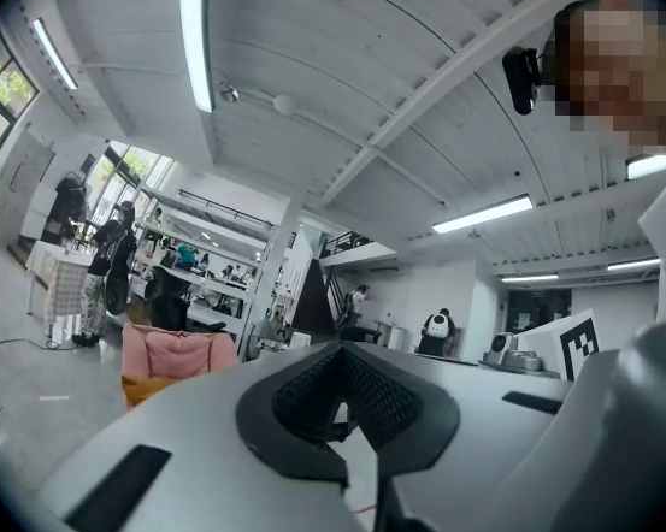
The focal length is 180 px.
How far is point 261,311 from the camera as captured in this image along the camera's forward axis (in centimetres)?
242.0

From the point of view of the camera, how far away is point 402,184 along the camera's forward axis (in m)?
2.069

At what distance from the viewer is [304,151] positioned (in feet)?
6.429

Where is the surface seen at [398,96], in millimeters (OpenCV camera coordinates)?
(512, -1333, 1041)

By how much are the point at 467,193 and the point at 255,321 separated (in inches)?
126.29

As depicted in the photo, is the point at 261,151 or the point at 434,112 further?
the point at 261,151

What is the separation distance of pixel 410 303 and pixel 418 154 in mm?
3731

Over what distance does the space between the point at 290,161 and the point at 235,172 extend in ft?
3.171

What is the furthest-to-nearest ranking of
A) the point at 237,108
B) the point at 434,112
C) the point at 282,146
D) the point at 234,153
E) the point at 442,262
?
the point at 442,262
the point at 234,153
the point at 282,146
the point at 237,108
the point at 434,112

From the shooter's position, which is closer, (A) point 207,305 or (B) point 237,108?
(B) point 237,108

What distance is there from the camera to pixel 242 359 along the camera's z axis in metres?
2.102

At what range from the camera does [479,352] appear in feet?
10.246

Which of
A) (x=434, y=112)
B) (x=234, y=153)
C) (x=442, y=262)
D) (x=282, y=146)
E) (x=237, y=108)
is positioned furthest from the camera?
(x=442, y=262)

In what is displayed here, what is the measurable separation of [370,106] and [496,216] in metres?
1.641

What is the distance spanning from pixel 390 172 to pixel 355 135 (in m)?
0.637

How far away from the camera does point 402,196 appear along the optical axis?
90.92 inches

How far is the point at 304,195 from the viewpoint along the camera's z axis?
2784 millimetres

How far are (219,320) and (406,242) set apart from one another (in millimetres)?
3508

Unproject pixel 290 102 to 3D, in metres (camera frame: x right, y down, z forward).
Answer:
(-0.345, -1.284, 1.101)

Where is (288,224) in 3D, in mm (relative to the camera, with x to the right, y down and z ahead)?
(-681, -628, 2672)

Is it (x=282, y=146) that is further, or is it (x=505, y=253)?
(x=505, y=253)

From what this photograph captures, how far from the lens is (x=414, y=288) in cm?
442.2

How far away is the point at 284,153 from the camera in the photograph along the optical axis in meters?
2.071
